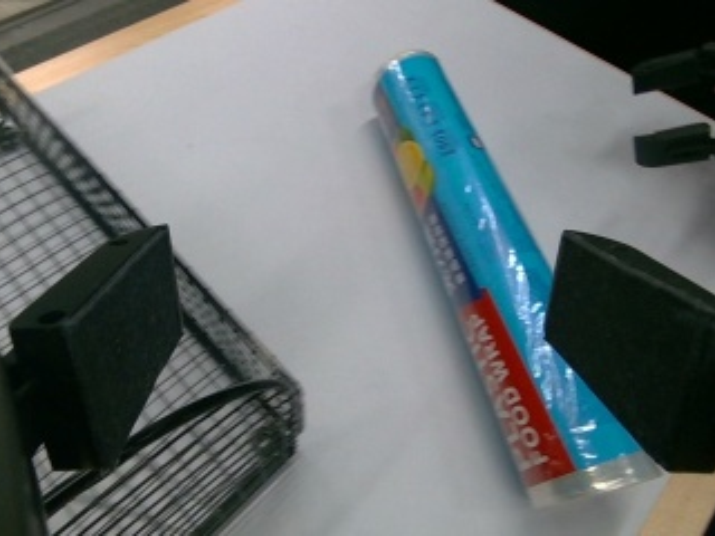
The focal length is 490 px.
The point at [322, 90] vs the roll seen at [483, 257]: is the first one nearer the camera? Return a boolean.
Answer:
False
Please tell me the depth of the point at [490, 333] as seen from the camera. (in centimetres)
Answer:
26.6
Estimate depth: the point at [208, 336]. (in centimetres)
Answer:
27.0
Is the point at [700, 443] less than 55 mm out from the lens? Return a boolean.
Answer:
False
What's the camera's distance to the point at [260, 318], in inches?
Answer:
11.6
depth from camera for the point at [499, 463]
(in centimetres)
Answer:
27.2
